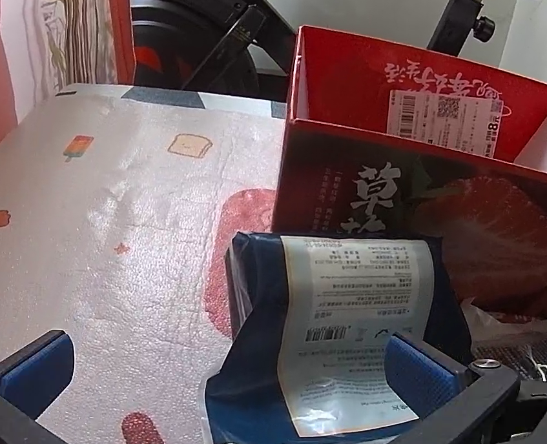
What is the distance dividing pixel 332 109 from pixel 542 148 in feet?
0.796

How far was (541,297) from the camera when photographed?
349 mm

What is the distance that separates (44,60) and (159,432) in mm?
480

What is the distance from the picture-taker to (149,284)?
0.340 metres

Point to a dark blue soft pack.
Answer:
[333,335]

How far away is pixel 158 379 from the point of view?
28.1 centimetres

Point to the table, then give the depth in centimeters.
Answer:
[107,206], 40.0 centimeters

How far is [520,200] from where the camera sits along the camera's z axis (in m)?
0.297

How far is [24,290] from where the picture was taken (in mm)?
313

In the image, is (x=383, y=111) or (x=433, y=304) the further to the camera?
(x=383, y=111)

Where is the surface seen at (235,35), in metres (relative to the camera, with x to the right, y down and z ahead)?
(-0.070, -0.367, 0.898)

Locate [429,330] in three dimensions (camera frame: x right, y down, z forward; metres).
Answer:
(0.094, 0.064, 0.275)

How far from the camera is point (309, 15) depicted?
117.2cm

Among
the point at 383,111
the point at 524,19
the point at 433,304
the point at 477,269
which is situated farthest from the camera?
the point at 524,19

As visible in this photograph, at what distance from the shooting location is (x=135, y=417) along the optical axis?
10.14 inches

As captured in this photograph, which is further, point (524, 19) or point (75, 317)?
point (524, 19)

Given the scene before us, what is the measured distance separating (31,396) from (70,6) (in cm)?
60.1

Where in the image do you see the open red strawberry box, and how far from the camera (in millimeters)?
[462, 232], 318 millimeters

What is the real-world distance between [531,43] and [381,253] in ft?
3.511

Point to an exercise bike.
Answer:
[236,0]

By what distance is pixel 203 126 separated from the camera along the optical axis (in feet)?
1.763
